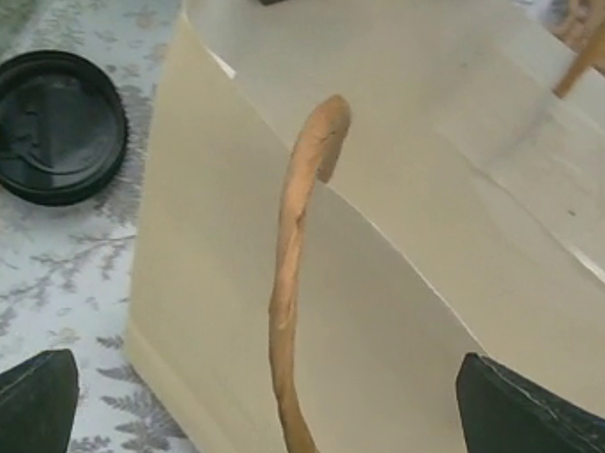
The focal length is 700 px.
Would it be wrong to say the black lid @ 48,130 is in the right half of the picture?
Yes.

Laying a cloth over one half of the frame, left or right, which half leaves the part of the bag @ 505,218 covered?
Right.

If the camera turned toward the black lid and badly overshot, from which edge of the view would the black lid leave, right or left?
Right.

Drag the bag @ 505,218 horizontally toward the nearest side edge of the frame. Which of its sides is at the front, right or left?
Right.

